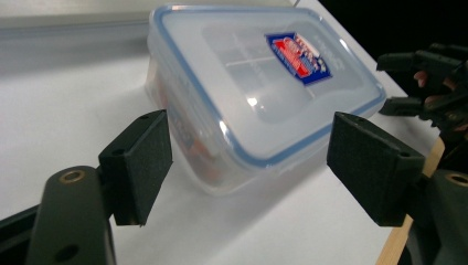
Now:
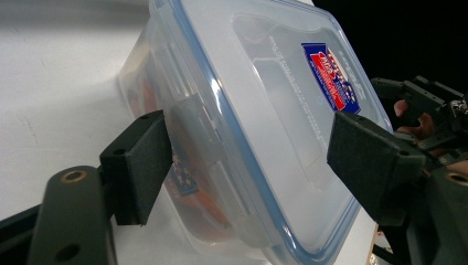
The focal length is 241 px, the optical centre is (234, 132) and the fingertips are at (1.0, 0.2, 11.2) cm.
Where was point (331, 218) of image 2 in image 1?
[289, 141]
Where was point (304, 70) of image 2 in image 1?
[267, 55]
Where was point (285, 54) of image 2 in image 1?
[249, 47]
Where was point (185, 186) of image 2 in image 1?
[188, 140]
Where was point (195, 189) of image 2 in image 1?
[193, 140]
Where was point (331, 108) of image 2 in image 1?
[294, 78]
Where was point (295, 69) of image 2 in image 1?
[258, 56]
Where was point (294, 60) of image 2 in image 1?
[259, 49]
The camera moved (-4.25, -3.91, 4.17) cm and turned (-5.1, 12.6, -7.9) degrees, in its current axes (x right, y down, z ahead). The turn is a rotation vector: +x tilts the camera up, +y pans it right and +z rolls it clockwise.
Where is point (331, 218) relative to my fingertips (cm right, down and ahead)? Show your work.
In image 1: (289, 141)
Lens distortion: small
Without the rotation = (289, 141) rotated by (5.1, -12.6, 7.9) degrees = (235, 123)
Shift in x = 235 - 331 = -96 px
Pixels from centre = 235 - 234 = 1 px
Depth = (focal length · move right - pixels from centre · move ahead) / shift = (241 · (-4.25) - 1 · 4.17) / (-96) = (-1024.25 - 4.17) / (-96) = -1028.42 / (-96) = 10.7 cm
Right of the camera = (x - centre x) · depth / focal length = (331 - 234) · 10.7 / 241 = 4.3 cm
Down from the camera = (y - centre y) · depth / focal length = (218 - 132) · 10.7 / 241 = 3.8 cm
Offset = (right, down, depth) - fingertips = (4.3, 3.8, 10.7) - (1.0, 0.2, 11.2) = (3.3, 3.6, -0.5) cm
Is that point where the fingertips would close? no
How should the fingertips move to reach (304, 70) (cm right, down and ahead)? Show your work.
In image 1: (267, 55)
Lens distortion: small
Without the rotation = (267, 55) rotated by (5.1, -12.6, 7.9) degrees = (226, 33)
Shift in x = 226 - 304 = -78 px
Pixels from centre = 226 - 234 = -8 px
Depth = (focal length · move right - pixels from centre · move ahead) / shift = (241 · (-4.25) - (-8) · 4.17) / (-78) = (-1024.25 - (-33.36)) / (-78) = -990.89 / (-78) = 12.7 cm
Right of the camera = (x - centre x) · depth / focal length = (304 - 234) · 12.7 / 241 = 3.7 cm
Down from the camera = (y - centre y) · depth / focal length = (70 - 132) · 12.7 / 241 = -3.3 cm
Offset = (right, down, depth) - fingertips = (3.7, -3.3, 12.7) - (1.0, 0.2, 11.2) = (2.7, -3.5, 1.5) cm
Is that point where the fingertips would close? no
